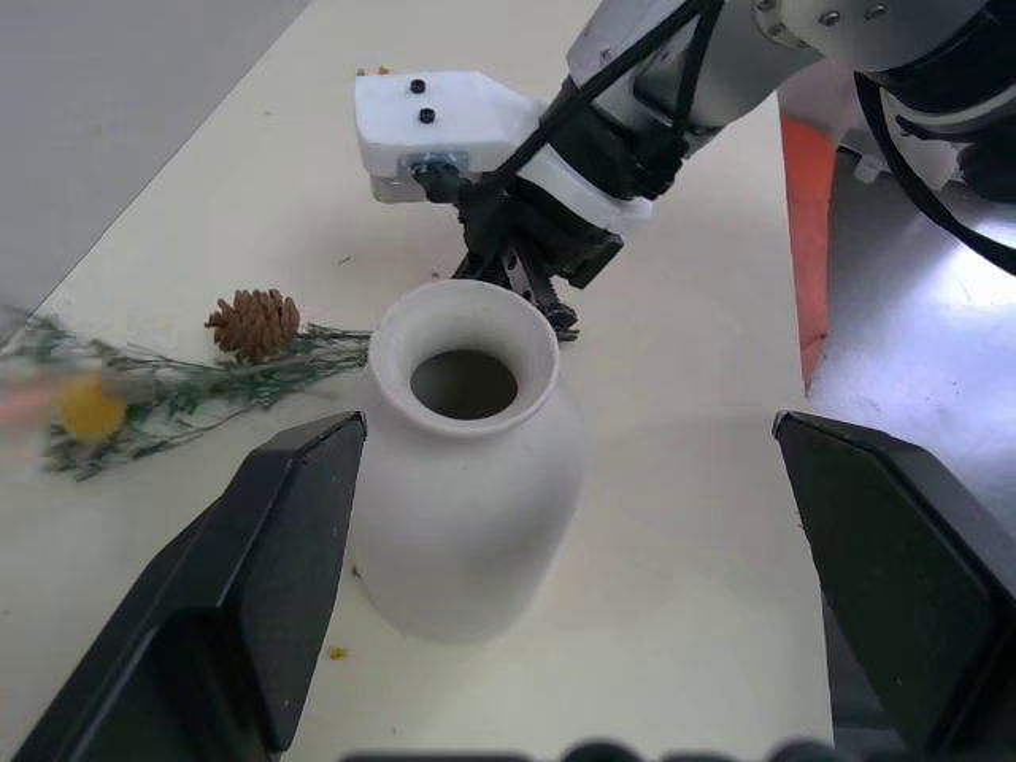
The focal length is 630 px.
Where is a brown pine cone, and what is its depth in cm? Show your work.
Pixel: (256, 329)
Endpoints: (218, 303), (289, 342)
Span in pixels = sqrt((289 - 218)^2 + (342 - 303)^2) = 81 px
Physical span ≈ 4.2 cm
Depth = focal length * physical span / span in pixels = 630 * 4.2 / 81 = 32.7 cm
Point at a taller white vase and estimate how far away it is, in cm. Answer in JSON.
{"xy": [478, 443], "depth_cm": 15.7}
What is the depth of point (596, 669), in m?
0.245
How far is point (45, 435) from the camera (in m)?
0.282
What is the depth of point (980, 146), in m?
0.216
